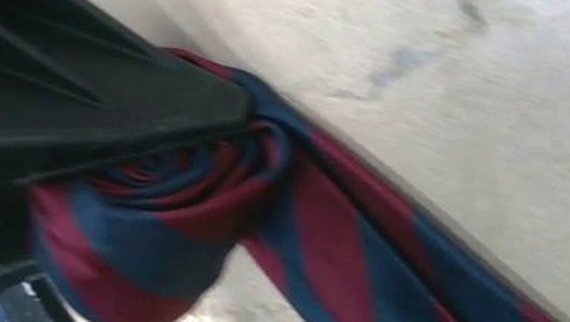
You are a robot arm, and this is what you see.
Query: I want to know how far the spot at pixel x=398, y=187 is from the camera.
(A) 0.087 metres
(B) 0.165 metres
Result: (B)
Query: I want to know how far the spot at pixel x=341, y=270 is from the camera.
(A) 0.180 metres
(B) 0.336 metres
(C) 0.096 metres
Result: (A)
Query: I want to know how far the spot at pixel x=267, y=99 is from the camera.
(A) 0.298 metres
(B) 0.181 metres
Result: (B)
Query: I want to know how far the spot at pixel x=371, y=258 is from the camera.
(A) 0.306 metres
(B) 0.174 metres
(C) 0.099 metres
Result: (B)
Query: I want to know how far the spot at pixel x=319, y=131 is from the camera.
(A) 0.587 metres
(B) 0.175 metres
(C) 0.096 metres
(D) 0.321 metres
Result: (B)
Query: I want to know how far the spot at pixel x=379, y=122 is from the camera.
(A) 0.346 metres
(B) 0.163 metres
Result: (B)
